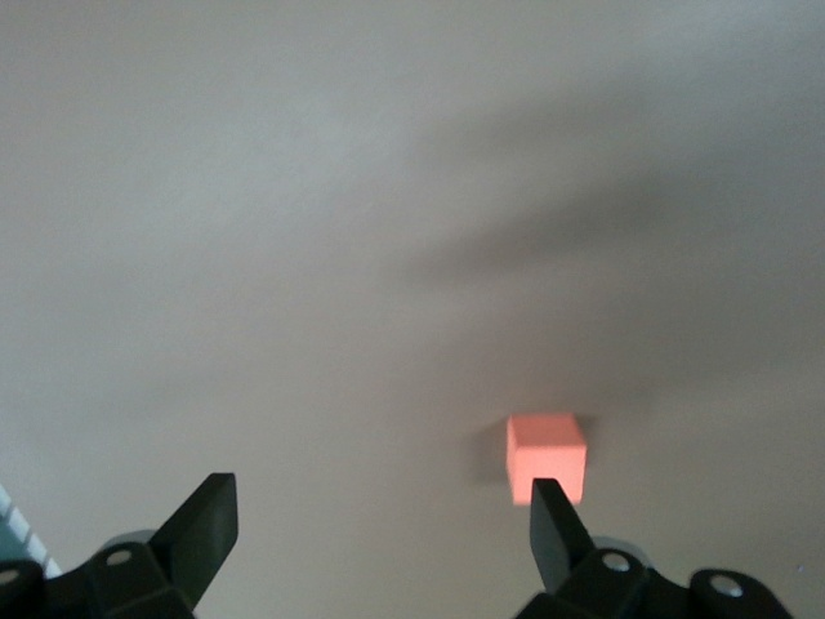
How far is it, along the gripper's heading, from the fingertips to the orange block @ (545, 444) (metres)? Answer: 0.285 metres
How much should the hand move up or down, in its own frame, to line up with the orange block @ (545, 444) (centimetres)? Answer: down: 8.1 centimetres
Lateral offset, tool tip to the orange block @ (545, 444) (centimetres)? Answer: right: 12.8 centimetres
